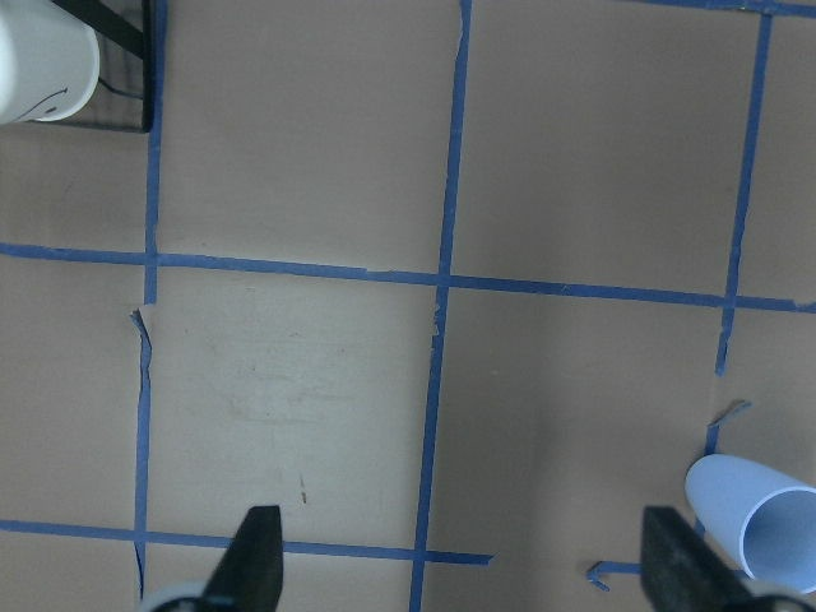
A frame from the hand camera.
For this image, determine the depth of the cup @ (741, 515). Answer in a sentence. Measured from the camera, the cup @ (741, 515) is 41.4 centimetres away.
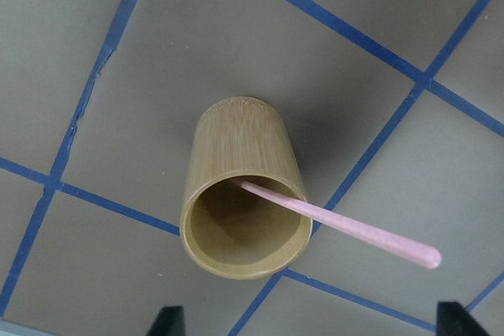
For this image, determine the depth of the cup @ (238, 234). Answer in a sentence. Measured from the camera, the cup is 30.3 centimetres away.
